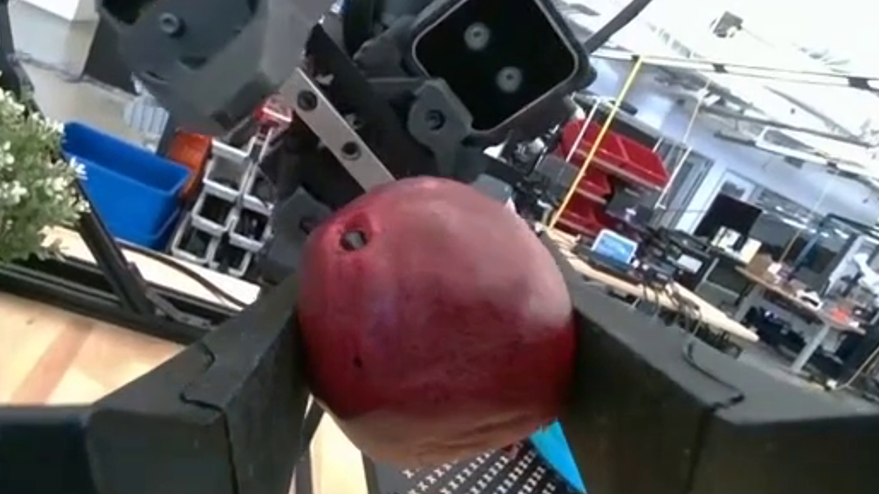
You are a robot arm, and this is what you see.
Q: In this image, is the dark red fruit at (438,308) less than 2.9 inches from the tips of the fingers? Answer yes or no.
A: yes
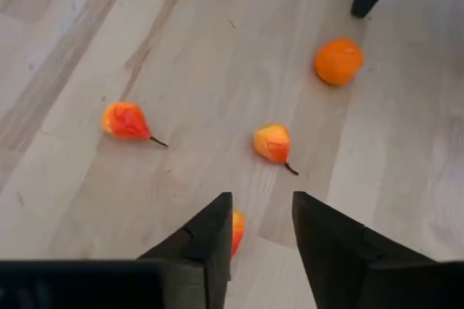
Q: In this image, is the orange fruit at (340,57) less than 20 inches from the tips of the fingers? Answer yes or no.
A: yes
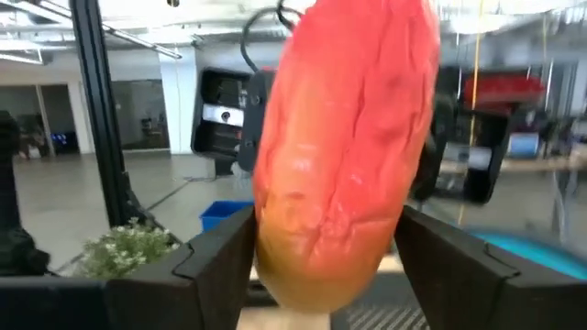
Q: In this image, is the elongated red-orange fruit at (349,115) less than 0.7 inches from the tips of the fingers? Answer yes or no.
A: no
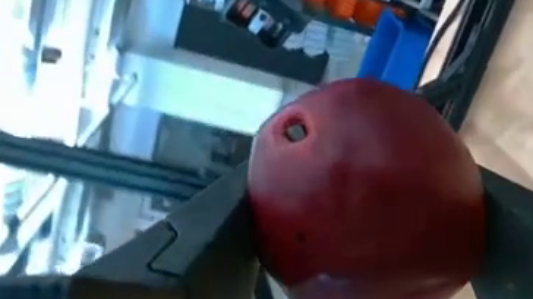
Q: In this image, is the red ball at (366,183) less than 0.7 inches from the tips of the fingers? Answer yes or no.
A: no
